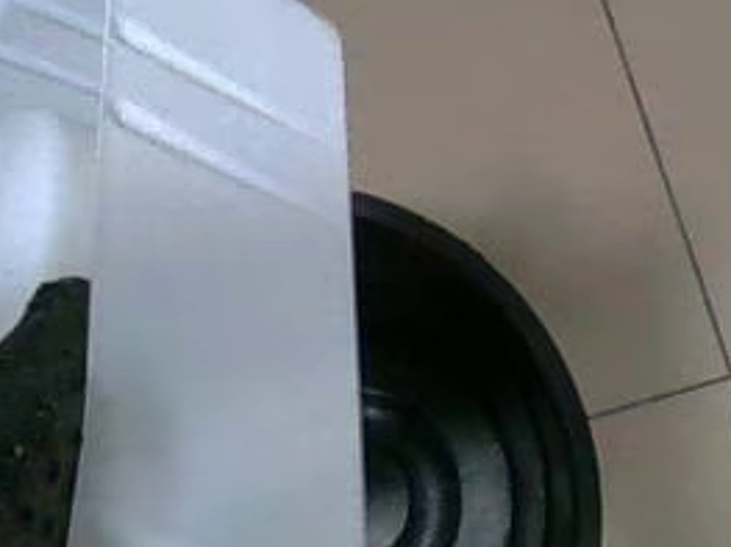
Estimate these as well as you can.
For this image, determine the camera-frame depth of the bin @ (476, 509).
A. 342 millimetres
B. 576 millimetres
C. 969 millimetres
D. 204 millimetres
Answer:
B. 576 millimetres
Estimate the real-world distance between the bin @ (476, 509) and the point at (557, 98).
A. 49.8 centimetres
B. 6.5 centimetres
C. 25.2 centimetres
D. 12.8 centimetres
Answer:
C. 25.2 centimetres
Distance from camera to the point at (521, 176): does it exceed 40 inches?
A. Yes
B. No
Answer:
B. No
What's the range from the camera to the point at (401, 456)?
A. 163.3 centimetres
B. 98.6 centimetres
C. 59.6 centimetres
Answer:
C. 59.6 centimetres
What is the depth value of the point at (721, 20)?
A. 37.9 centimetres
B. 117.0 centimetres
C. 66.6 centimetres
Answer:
C. 66.6 centimetres
